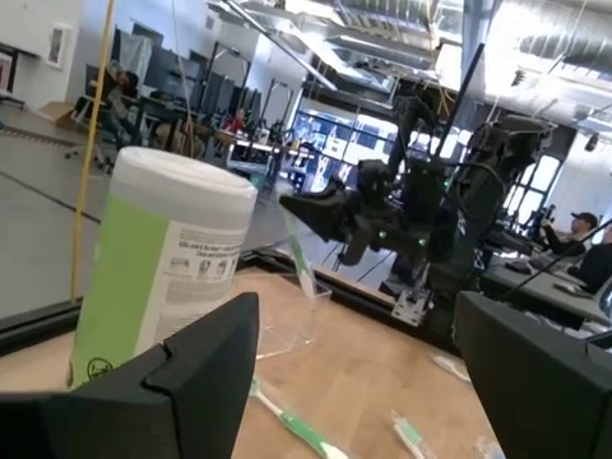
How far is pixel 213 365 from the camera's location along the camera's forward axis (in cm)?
7.4

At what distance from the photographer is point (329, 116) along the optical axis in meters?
5.42

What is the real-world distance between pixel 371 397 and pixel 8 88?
668.4 centimetres

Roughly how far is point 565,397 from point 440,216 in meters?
0.52

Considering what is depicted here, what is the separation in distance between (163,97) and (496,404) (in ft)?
16.74

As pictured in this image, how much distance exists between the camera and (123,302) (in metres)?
0.29

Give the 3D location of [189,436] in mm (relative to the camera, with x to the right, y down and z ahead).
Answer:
(-18, 33, 65)

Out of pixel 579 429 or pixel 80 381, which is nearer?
pixel 579 429

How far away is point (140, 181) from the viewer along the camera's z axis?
0.28m

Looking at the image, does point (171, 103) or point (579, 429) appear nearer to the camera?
point (579, 429)

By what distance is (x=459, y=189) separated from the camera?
608 millimetres

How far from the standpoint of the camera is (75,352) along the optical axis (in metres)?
0.31

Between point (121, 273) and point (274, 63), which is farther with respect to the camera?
point (274, 63)

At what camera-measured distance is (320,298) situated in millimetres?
749

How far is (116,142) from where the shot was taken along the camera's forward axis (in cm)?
472.7

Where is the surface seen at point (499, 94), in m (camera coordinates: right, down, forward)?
(2.376, -1.654, 5.004)

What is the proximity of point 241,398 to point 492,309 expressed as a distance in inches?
2.33
